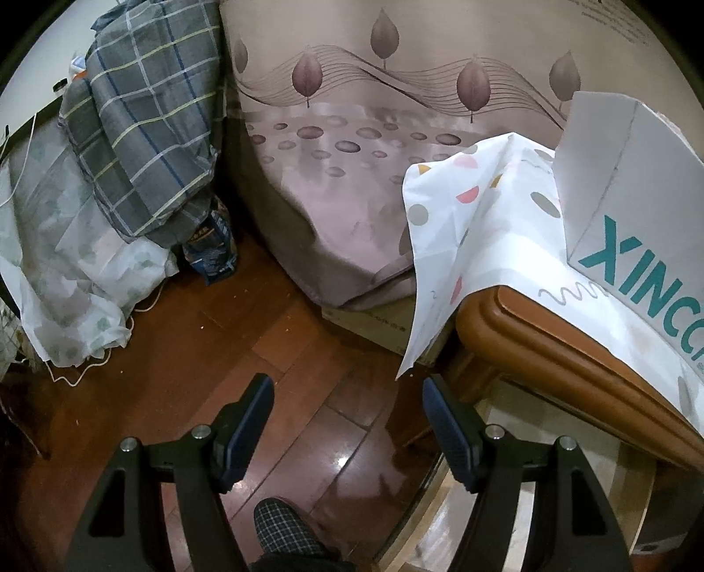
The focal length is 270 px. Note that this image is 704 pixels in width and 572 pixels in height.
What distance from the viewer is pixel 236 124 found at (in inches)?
22.88

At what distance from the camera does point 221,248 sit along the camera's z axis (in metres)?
0.712

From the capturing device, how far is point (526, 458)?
0.197ft

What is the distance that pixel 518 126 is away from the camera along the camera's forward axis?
0.304 m

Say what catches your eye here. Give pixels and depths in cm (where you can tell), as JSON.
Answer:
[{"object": "leaf-patterned cover", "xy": [352, 176], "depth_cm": 45.4}, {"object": "wooden table", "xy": [550, 343], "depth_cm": 9.9}, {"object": "dotted white cloth", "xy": [462, 229]}, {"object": "plaid quilt", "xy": [145, 123]}]

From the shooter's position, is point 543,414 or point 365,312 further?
point 365,312

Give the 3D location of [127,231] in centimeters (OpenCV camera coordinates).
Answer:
(-63.1, -20.4, 56.2)

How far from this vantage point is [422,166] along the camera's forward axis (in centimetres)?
36.9

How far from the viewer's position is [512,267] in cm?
12.1

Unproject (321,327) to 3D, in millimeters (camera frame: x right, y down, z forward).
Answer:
(-65, 60, 670)

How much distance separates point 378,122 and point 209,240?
530 millimetres

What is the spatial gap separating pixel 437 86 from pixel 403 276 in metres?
0.327

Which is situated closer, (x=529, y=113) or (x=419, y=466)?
(x=529, y=113)

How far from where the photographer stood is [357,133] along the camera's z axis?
41.0 centimetres

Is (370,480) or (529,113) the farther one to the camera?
(370,480)

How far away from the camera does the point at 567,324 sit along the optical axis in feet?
0.326

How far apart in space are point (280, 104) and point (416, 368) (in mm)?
632

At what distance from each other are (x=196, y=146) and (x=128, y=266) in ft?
1.280
